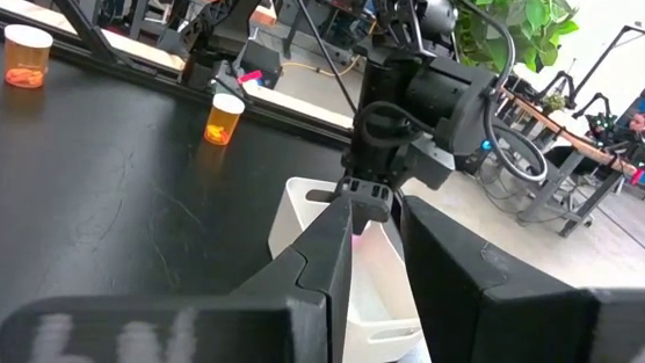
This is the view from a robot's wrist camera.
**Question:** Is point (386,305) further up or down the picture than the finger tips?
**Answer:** down

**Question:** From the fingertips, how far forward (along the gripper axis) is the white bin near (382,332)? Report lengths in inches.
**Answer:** 5.9 inches

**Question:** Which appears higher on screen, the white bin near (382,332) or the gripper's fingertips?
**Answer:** the gripper's fingertips

